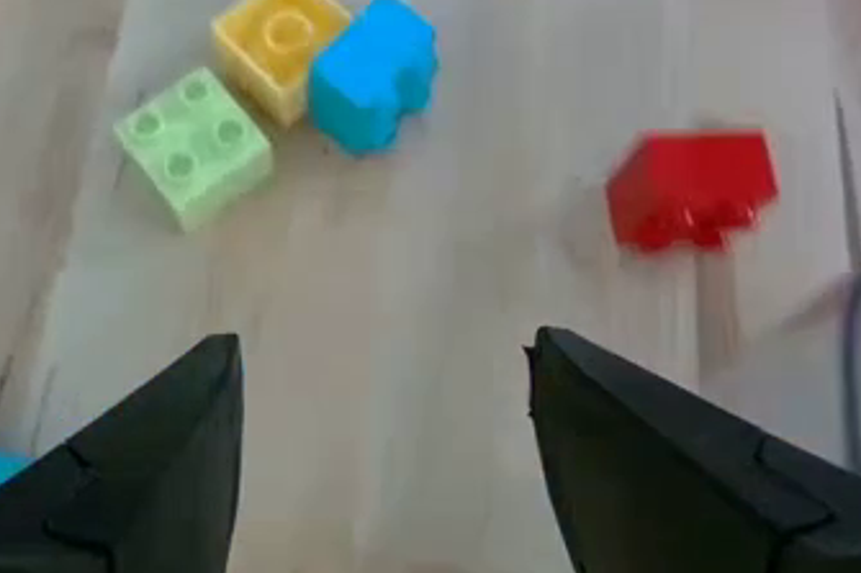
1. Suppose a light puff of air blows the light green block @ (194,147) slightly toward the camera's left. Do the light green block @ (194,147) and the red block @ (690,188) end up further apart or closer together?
further apart
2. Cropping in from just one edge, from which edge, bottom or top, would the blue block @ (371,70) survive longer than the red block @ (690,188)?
bottom
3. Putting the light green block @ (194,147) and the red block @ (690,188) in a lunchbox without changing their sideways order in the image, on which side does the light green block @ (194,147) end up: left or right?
left
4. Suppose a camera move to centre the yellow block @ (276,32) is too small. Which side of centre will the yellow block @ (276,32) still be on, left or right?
left
